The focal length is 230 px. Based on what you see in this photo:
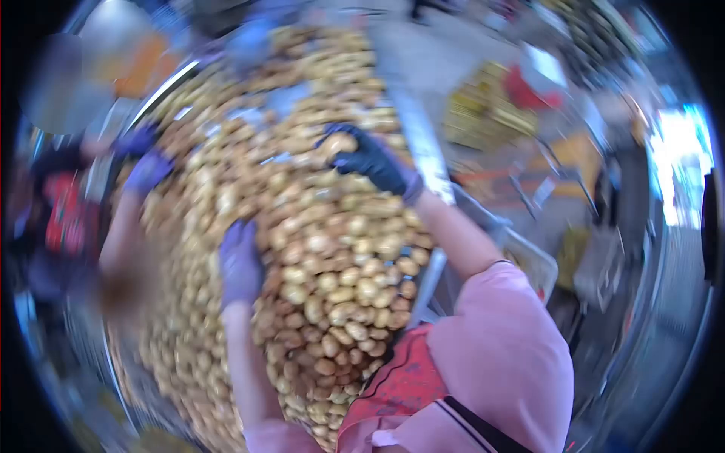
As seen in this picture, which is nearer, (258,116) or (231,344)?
(231,344)

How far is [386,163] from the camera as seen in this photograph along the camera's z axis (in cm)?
30.8

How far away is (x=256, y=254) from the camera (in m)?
0.349

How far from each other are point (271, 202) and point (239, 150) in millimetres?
147

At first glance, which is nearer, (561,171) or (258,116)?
(258,116)

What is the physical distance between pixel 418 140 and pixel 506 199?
106.9 cm

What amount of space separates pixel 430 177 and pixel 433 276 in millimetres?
218

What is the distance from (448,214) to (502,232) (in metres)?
0.569

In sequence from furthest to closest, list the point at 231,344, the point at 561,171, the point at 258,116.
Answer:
the point at 561,171 → the point at 258,116 → the point at 231,344

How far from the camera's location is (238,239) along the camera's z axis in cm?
35.4

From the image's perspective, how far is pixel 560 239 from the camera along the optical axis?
152.0 centimetres

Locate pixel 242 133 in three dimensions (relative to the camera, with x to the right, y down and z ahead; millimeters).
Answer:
(-273, -211, 447)

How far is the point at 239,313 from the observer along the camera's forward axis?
30.2cm

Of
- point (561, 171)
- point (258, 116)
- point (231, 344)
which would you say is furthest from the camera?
point (561, 171)

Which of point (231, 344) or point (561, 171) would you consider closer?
point (231, 344)

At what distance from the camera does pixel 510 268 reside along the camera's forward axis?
0.948 feet

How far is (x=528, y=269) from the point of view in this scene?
1026 mm

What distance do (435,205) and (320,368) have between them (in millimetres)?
379

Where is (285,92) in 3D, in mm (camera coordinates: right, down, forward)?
(-192, -331, 484)

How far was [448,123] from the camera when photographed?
1.299m

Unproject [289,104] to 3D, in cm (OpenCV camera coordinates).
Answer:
(-17.6, -29.2, 48.4)

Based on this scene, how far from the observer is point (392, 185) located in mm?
330

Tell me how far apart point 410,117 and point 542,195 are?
2.168 ft
